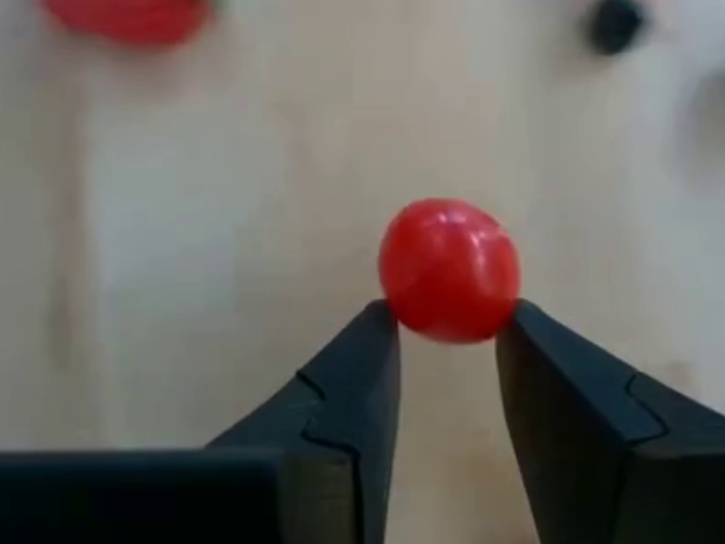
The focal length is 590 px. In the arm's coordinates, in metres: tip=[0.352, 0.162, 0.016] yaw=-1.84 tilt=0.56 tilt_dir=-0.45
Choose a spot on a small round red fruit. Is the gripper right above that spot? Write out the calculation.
Small round red fruit: pixel (450, 272)
Spot straight below the gripper: (459, 330)
Gap right in the image: about -0.006 m
Gap up in the image: about 0.009 m
Image right, in the arm's axes = (cos(yaw), sin(yaw)) = (cos(-1.84), sin(-1.84)) = (-0.266, -0.964)
Image up, in the arm's axes = (-sin(yaw), cos(yaw)) = (0.964, -0.266)
Move = gap right * image right + gap up * image up = -0.006 * (-0.266, -0.964) + 0.009 * (0.964, -0.266) = (0.010, 0.003) m
Target = tip + move = (0.352, 0.162) + (0.010, 0.003) = (0.362, 0.165) m
Length of the move = sqrt(0.010^2 + 0.003^2) = 0.010 m
Lined up (within 0.02 m)? 0.010 < 0.02, so yes
